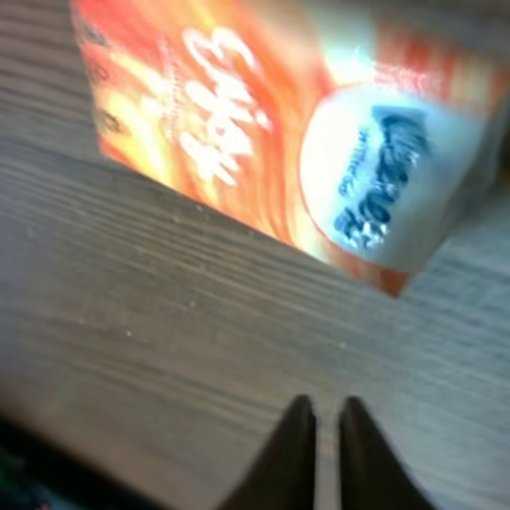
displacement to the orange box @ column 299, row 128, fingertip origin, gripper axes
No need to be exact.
Left 0 in, up 2 in, forward 0 in
